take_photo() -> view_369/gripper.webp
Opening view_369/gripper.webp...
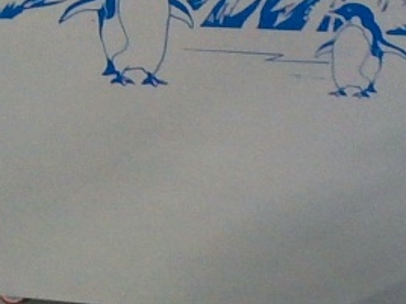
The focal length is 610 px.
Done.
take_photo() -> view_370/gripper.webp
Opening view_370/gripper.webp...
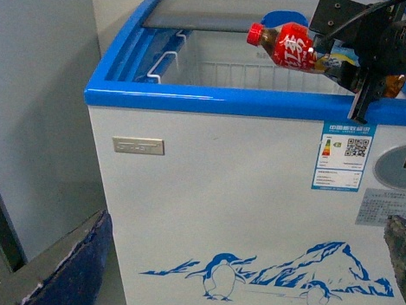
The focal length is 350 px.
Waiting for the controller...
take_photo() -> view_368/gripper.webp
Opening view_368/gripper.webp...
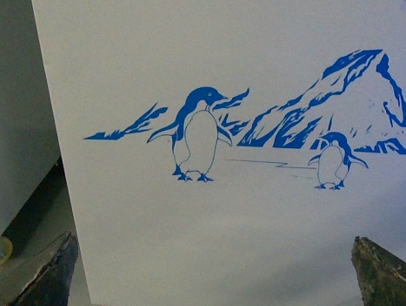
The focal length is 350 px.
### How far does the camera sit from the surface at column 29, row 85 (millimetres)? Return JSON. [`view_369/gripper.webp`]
{"value_mm": 483}

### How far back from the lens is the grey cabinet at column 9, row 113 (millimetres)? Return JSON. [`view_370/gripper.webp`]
{"value_mm": 638}

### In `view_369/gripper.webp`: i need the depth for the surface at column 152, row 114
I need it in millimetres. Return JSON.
{"value_mm": 491}

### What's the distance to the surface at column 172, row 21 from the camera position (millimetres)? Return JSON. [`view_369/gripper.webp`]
{"value_mm": 438}

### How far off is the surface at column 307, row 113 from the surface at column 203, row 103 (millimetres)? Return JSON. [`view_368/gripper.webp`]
{"value_mm": 118}

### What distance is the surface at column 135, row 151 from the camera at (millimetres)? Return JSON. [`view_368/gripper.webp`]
{"value_mm": 441}

